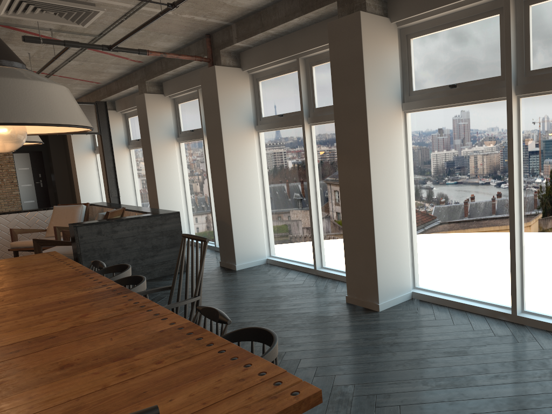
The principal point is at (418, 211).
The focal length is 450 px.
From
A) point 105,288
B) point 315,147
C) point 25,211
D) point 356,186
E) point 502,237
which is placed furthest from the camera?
point 25,211

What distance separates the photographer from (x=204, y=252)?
101 inches

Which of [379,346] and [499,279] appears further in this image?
[499,279]

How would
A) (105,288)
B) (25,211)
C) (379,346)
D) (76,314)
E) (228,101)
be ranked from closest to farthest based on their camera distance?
(76,314)
(105,288)
(379,346)
(228,101)
(25,211)

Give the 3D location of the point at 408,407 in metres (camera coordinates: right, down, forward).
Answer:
(-0.05, 1.13, 2.58)

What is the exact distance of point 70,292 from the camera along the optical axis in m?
2.46

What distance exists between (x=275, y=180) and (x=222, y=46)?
1807mm

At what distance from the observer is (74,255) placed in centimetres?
535

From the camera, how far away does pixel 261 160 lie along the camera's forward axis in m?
6.25

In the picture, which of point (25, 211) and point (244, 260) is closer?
point (244, 260)

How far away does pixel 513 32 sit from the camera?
135 inches

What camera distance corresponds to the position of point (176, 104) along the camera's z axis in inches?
313

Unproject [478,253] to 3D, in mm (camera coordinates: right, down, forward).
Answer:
(539, 371, 4006)

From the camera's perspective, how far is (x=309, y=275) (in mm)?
5558

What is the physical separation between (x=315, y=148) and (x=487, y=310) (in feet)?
9.46

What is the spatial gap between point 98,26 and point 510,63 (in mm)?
4897

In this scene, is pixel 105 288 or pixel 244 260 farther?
pixel 244 260

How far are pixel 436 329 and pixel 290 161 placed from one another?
10.5 ft

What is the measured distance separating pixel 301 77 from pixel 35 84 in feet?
14.8

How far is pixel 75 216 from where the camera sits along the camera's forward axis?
7.23m

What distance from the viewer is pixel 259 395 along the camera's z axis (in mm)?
1284

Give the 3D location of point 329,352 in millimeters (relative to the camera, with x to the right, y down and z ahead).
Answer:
(-659, 1057, 3354)

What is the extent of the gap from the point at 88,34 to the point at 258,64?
206 centimetres
